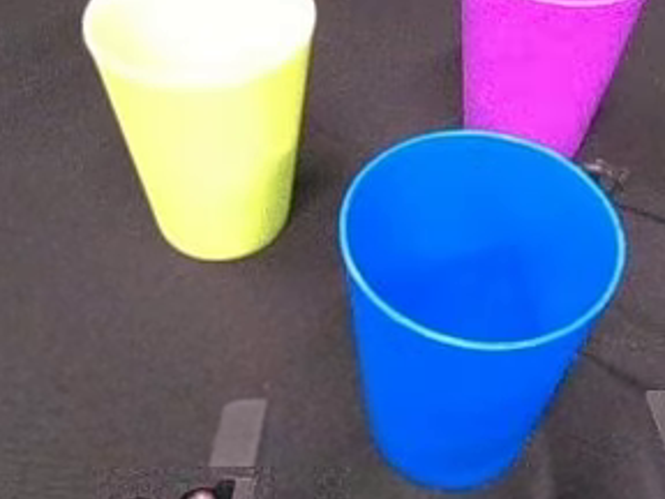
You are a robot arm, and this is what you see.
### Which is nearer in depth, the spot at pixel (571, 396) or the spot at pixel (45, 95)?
The spot at pixel (571, 396).

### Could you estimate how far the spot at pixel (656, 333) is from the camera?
28.3 cm.

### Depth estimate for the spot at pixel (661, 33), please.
38.4 cm.

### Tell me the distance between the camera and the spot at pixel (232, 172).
26.2 cm.

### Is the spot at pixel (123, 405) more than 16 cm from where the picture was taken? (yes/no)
Yes.

